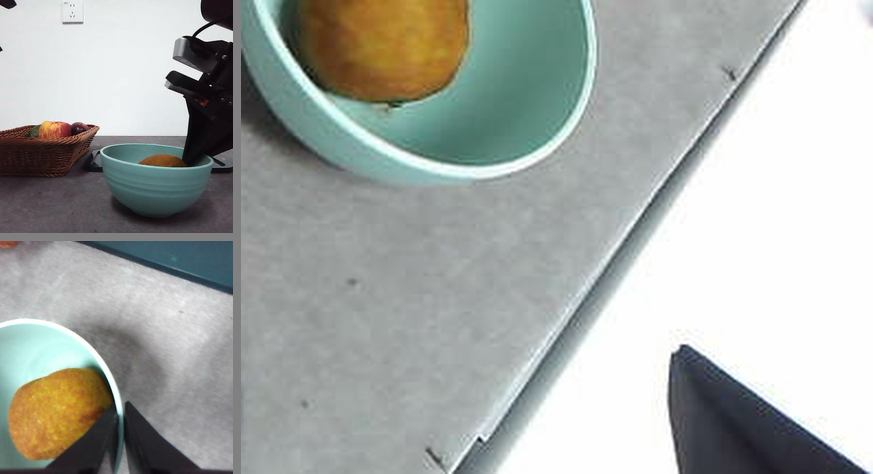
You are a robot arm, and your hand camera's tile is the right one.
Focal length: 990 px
**Question:** How do the spot at pixel (x=608, y=10) and the spot at pixel (x=293, y=301) compare, which is closer to the camera? Tell me briefly.
**Answer:** I'd say the spot at pixel (x=293, y=301).

**Question:** Of the bowl at (x=531, y=80) and the spot at pixel (x=871, y=244), which lies nearer to the camera? Tell me briefly.
**Answer:** It's the bowl at (x=531, y=80).

**Question:** Distance between the spot at pixel (x=332, y=54) and the bowl at (x=531, y=80) please
Use centimeters. Round it. Tell me briefly.
**Answer:** Somewhere around 7 centimetres.

**Question:** Give me the direct distance from the spot at pixel (x=871, y=244) to the spot at pixel (x=293, y=301). Use centimeters. Round it. Tell me briefly.
**Answer:** Just about 27 centimetres.

**Question:** depth from camera for the spot at pixel (x=801, y=113)
Use centimeters. Round it. Tell me briefly.
**Answer:** It's roughly 46 centimetres from the lens.

**Question:** Which one's further back, the spot at pixel (x=363, y=290) or the spot at pixel (x=685, y=402)? Tell me briefly.
**Answer:** The spot at pixel (x=363, y=290).

**Question:** how far away is the spot at pixel (x=332, y=54) from the camera in this shot
Use centimeters. Round it. Tell me briefly.
**Answer:** Around 29 centimetres.

